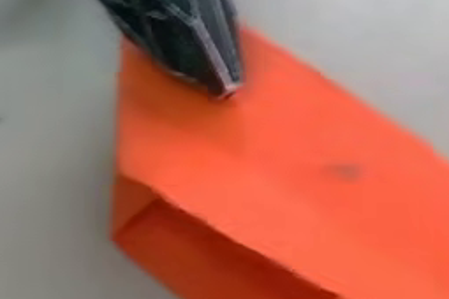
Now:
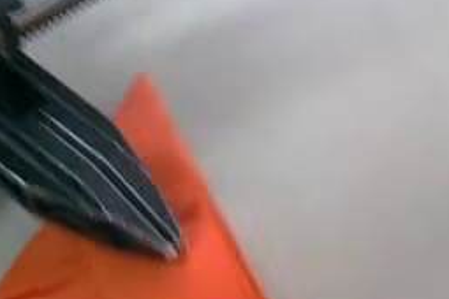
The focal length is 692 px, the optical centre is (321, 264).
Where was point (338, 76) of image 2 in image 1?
out of view
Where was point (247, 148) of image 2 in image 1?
out of view
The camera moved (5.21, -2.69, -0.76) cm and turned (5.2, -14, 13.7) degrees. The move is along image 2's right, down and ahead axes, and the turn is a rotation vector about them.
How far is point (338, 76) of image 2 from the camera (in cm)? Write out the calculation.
Match in image 1: out of view, so can't triangulate
Depth by eye ≈ 21.8 cm
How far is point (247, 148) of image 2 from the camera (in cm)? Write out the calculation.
Match in image 1: out of view, so can't triangulate
Depth by eye ≈ 20.9 cm
